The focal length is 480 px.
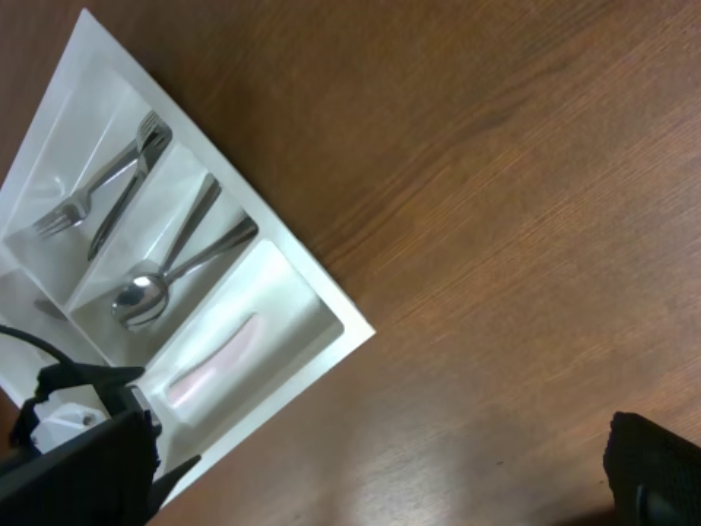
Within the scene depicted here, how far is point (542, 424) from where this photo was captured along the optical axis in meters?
0.39

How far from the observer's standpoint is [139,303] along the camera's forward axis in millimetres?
480

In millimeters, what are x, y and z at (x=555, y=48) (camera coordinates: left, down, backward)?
(-136, -142, -305)

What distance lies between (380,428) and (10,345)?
1.502 ft

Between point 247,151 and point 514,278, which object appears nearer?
point 514,278

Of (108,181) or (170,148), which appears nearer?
(170,148)

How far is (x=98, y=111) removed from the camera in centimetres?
43.4

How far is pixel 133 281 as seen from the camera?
481mm

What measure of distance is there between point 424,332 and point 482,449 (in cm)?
12.0

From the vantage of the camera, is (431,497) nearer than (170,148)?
No

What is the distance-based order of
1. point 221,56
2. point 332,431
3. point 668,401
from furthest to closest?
point 332,431
point 221,56
point 668,401

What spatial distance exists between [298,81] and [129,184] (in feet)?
0.67

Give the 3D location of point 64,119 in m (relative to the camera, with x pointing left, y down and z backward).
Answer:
(0.246, -0.124, -0.420)

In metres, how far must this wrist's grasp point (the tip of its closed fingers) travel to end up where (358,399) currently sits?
0.36

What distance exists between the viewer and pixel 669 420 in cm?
34.7

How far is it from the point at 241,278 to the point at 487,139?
237mm

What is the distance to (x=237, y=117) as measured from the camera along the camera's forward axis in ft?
1.34

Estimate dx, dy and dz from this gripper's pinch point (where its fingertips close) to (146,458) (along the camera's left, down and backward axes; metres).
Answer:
(0.045, 0.004, -0.001)

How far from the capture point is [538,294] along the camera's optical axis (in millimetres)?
356

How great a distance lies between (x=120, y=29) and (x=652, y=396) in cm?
53.6

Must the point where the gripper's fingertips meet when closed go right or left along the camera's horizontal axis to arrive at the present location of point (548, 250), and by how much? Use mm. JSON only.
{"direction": "right", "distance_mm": 142}

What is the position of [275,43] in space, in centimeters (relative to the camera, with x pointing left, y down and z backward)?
(5.9, -17.4, -37.6)

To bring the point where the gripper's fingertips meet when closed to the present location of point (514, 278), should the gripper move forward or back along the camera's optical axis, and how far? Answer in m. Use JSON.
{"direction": "forward", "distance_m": 0.264}

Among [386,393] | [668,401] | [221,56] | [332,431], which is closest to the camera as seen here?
[668,401]

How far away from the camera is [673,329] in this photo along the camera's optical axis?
0.33m

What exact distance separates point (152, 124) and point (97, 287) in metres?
0.17

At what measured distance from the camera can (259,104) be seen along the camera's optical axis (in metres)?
0.40
